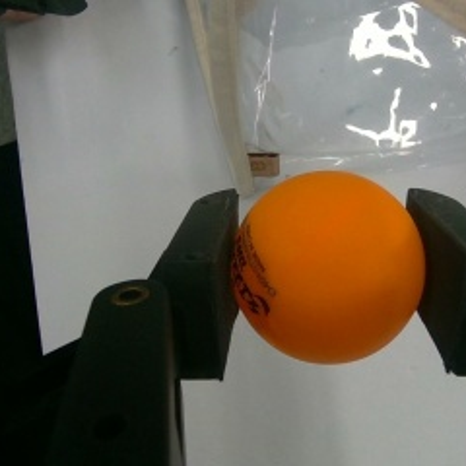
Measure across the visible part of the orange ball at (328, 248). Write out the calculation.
Actual size ≈ 4.2 cm
Endpoints: (328, 171), (328, 362)
Apparent size = 362 - 171 = 191 px
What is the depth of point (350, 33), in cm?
29.4
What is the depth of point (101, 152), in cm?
30.7
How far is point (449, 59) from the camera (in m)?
0.284
